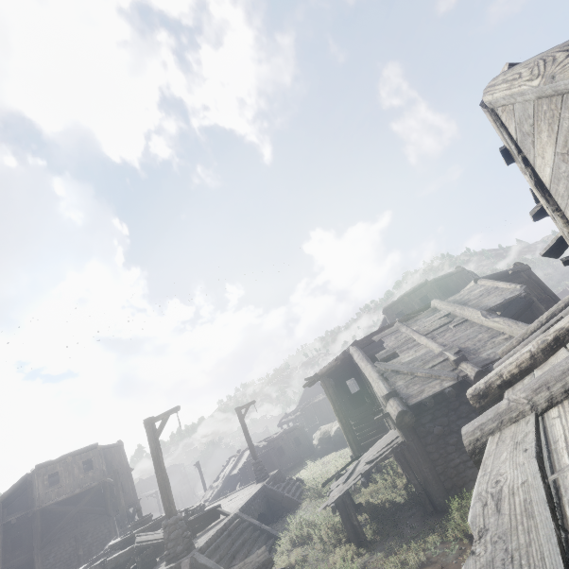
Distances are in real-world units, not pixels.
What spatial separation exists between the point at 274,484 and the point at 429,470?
12323mm

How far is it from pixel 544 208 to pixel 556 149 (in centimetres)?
241

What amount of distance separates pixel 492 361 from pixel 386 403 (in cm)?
342

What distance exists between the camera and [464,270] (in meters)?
25.1

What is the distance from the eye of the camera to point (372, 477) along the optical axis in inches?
515

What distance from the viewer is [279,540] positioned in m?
12.3

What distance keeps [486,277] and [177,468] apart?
81.7m

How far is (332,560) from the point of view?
8.44m

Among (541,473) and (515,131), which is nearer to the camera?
(541,473)

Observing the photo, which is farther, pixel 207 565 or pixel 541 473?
pixel 207 565

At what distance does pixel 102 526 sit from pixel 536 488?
117 ft

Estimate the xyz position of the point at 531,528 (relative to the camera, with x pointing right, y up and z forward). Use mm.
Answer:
(939, -930, 1148)

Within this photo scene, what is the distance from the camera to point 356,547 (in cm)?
831

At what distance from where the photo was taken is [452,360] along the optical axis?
9.78 m

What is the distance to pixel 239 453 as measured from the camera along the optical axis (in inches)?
1366

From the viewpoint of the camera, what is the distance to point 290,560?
33.4ft

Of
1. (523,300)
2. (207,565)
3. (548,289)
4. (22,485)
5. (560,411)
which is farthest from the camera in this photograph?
(22,485)

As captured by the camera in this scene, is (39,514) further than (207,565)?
Yes

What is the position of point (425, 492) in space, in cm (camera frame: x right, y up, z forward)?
(410, -605, 877)

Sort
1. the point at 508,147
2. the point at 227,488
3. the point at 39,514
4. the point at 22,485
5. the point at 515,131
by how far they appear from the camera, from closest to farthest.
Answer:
the point at 515,131, the point at 508,147, the point at 39,514, the point at 22,485, the point at 227,488

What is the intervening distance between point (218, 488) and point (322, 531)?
83.1 ft

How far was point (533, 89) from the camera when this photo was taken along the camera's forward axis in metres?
3.02

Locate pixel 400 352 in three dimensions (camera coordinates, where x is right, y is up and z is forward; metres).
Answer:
(4.81, -2.82, 12.55)
